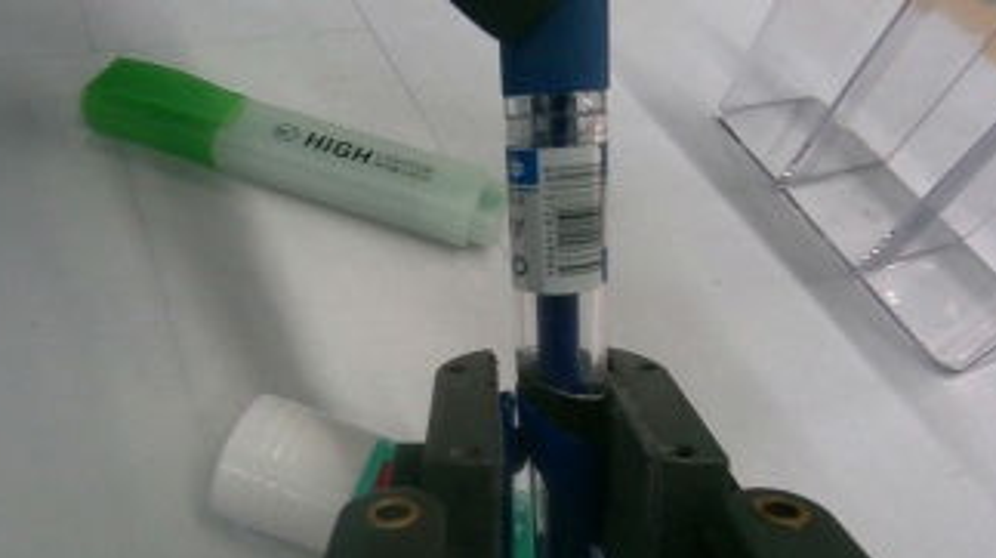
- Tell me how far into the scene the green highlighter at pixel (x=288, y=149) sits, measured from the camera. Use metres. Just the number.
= 0.182
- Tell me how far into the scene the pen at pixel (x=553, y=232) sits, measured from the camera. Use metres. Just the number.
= 0.084
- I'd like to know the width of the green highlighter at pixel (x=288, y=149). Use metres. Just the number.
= 0.022
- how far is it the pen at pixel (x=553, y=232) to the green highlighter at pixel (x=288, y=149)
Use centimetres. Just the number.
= 12.4
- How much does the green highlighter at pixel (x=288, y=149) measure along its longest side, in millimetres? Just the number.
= 117
